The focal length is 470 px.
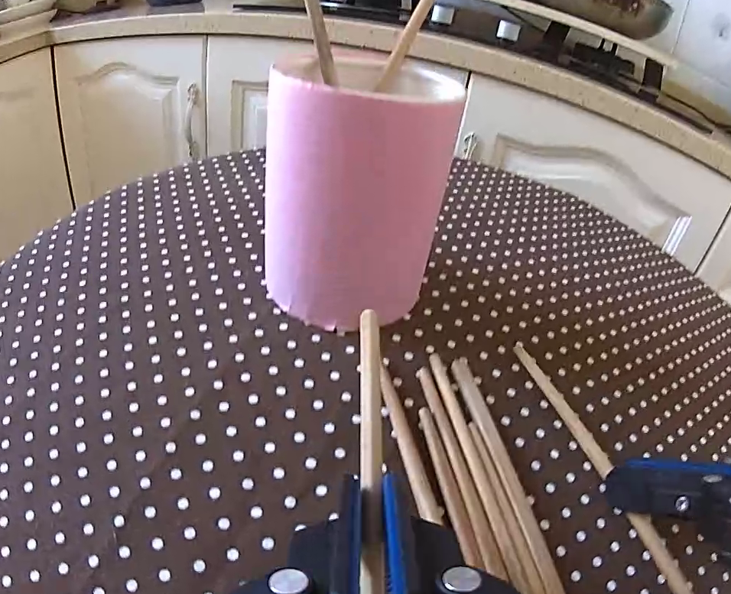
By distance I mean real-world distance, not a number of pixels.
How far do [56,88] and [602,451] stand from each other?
1064 millimetres

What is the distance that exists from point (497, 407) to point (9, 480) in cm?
20.2

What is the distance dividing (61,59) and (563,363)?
0.998 metres

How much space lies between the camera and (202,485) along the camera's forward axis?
14.6 cm

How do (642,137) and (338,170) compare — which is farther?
(642,137)

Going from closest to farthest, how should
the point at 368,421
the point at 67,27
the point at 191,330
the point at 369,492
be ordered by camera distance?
the point at 369,492, the point at 368,421, the point at 191,330, the point at 67,27

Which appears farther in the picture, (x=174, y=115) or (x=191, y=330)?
(x=174, y=115)

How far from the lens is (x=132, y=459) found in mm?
148

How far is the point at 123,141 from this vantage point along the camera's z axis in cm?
79.5

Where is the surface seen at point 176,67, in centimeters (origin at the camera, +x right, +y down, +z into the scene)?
(-30.7, -39.1, 67.1)

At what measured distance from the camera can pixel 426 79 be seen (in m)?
0.203

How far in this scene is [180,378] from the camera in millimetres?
181

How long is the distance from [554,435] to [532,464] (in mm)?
20

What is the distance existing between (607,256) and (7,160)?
3.231 feet

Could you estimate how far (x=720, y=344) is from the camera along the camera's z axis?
26.3cm

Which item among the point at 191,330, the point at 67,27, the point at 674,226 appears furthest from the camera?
the point at 67,27

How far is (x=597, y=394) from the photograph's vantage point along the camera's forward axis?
207 millimetres

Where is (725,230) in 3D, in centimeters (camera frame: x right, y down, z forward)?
(50.9, -11.8, 52.6)

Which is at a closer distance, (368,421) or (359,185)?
(368,421)

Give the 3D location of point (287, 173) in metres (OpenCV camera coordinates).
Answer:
(-0.030, -0.049, 0.181)

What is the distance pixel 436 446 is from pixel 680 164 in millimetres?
571

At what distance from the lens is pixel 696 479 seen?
127 mm

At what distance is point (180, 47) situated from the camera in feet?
2.121
